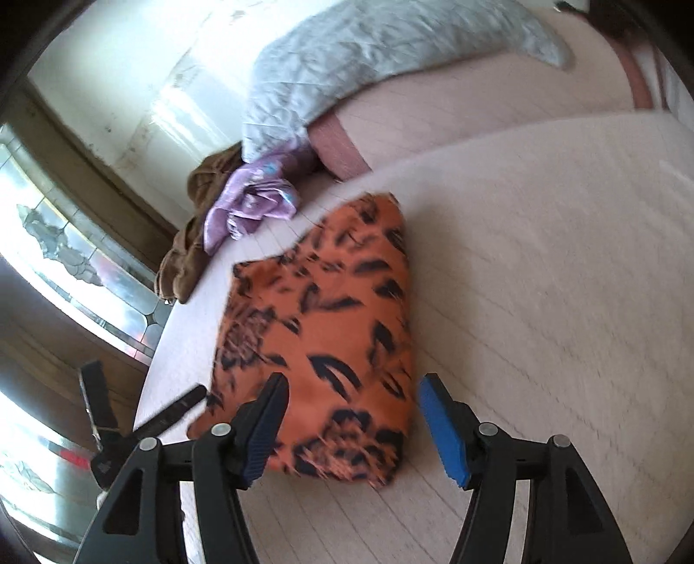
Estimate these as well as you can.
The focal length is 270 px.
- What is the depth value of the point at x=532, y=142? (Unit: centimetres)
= 27.0
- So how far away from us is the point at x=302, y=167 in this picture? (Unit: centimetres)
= 51.2
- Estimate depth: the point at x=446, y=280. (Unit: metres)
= 0.234
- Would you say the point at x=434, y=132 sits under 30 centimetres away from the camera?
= No.
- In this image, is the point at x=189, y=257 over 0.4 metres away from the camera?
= Yes.
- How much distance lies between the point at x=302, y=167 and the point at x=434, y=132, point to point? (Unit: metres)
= 0.283
